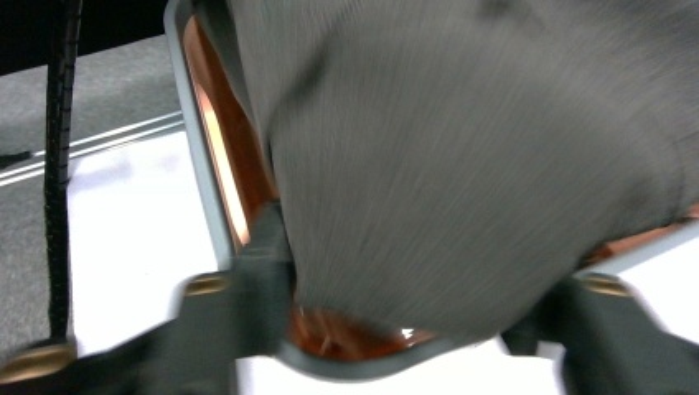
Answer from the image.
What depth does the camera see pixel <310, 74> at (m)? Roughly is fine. 0.07 metres.
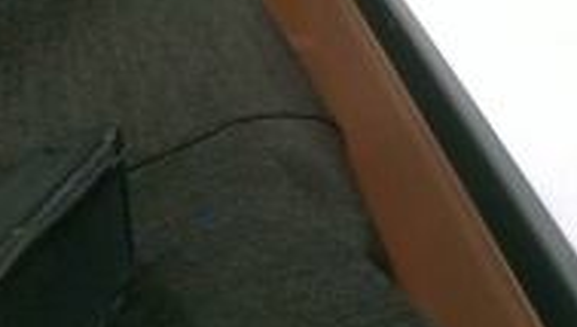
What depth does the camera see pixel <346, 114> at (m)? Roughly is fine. 0.17 metres.
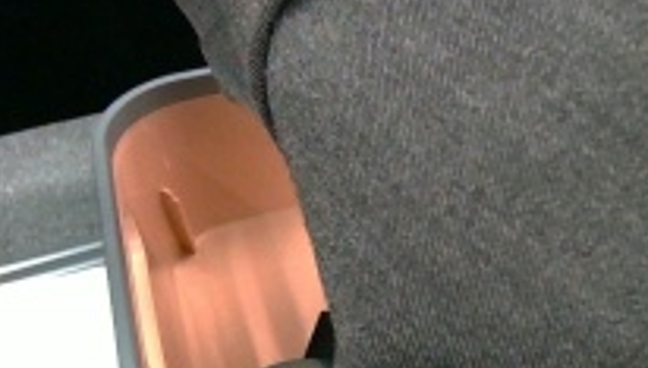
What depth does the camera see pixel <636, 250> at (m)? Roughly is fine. 0.06 metres.
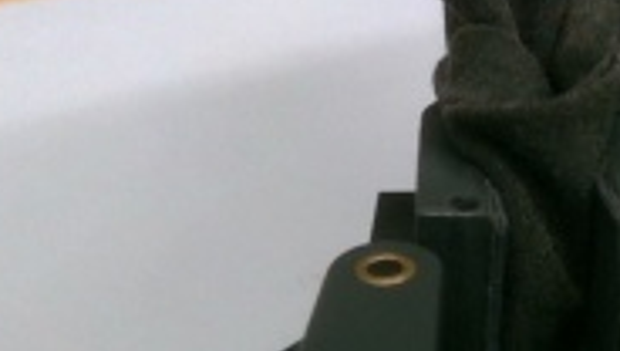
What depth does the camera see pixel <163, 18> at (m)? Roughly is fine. 0.34 metres.
